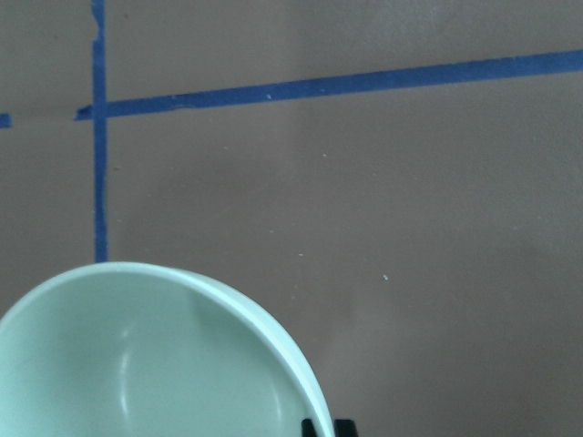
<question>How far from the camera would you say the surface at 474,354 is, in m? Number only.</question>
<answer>0.25</answer>
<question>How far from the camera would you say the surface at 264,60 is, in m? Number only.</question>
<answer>0.29</answer>
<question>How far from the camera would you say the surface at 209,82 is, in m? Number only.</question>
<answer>0.30</answer>
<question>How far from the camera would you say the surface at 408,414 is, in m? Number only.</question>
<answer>0.26</answer>
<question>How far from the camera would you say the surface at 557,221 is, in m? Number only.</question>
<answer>0.24</answer>
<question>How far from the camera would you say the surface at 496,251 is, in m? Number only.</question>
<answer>0.25</answer>
